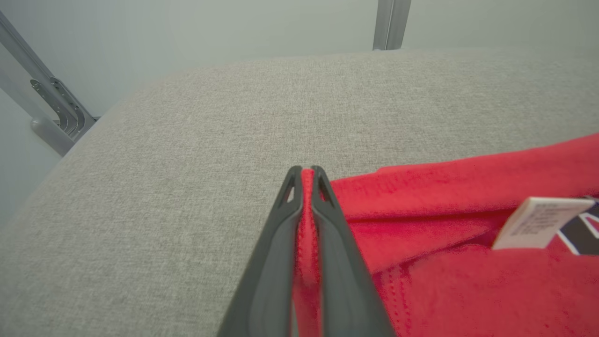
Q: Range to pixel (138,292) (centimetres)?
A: approx. 12.1 centimetres
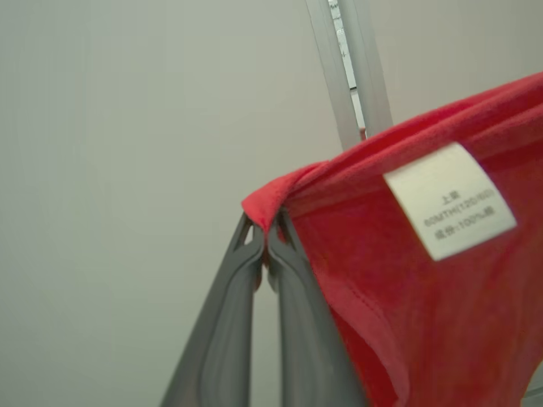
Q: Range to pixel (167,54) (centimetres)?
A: approx. 39.1 centimetres
